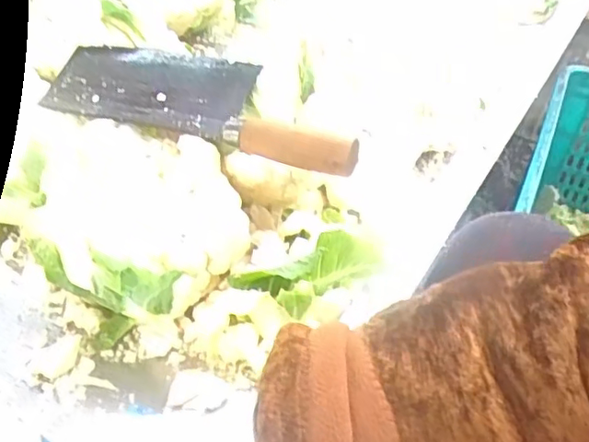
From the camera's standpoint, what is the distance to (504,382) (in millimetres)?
243

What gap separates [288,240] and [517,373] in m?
0.277

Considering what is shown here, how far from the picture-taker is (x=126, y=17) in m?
0.541

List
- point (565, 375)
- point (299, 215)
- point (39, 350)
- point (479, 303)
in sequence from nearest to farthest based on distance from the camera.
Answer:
1. point (565, 375)
2. point (479, 303)
3. point (39, 350)
4. point (299, 215)

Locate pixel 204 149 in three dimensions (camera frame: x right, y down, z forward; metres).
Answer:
(-0.071, -0.056, 0.480)

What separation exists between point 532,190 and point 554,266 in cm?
49.3

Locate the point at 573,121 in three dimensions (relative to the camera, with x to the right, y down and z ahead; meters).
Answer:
(0.457, -0.163, 0.995)

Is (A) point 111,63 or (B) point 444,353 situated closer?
(B) point 444,353

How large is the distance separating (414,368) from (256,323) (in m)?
0.204

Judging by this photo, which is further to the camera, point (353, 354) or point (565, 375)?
point (353, 354)

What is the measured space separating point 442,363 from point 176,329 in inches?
9.79

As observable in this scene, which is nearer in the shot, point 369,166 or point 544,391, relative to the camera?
point 544,391

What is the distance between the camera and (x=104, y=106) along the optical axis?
489 mm

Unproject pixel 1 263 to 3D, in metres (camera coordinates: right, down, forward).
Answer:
(-0.244, 0.036, 0.507)

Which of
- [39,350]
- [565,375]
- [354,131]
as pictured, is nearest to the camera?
[565,375]

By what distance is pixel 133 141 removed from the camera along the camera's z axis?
479 mm

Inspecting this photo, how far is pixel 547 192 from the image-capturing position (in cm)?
104.8

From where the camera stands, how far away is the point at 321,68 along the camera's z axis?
63.3 cm

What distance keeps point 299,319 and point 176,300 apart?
0.089 m

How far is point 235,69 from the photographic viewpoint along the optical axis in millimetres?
487

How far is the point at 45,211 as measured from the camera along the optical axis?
1.415 feet

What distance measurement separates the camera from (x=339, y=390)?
0.793 feet

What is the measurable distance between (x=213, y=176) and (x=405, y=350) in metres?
0.266
